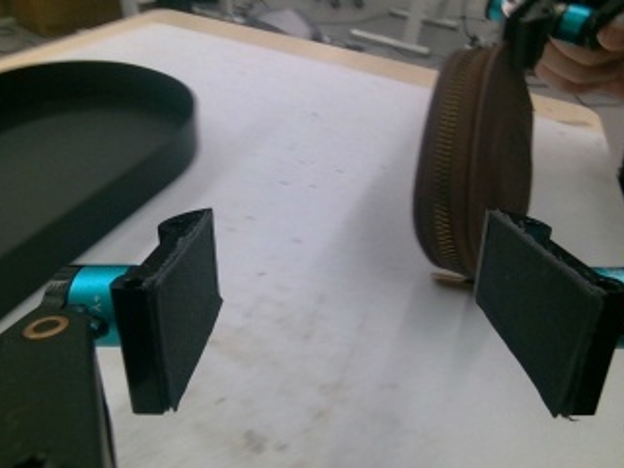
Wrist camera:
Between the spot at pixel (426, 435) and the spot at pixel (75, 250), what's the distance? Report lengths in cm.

18.0 centimetres.

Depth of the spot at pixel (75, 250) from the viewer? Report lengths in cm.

20.7 centimetres.

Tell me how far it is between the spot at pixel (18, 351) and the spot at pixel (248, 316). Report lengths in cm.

13.8 centimetres.

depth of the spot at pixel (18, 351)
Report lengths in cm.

6.1 centimetres.

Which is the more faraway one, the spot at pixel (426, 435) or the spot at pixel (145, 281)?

The spot at pixel (426, 435).

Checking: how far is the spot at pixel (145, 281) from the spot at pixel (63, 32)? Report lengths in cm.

258.0 centimetres.

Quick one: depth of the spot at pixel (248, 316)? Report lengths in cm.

19.6 centimetres.

